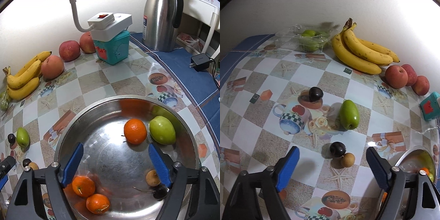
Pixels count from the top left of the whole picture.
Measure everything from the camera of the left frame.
Is the distance from the camera to the dark stemmed fruit near 160,192 smaller than the distance from the camera to the spot at pixel 62,125? Answer yes or no.
yes
Is the small tan round fruit near 153,178 at less than 28 centimeters from the camera? Answer yes or no.
yes
Let me know the depth of the spot at pixel 99,183. Report lengths in centimetres. Just the number.
14.3
Camera distance of the spot at pixel 135,144 in centimetres? Just the number.
15.3
The spot at pixel 167,127 and the spot at pixel 172,52: which is further from the camera?
spot at pixel 172,52
Need the closer of the spot at pixel 145,150 and the spot at pixel 177,70 to the camera.
spot at pixel 145,150
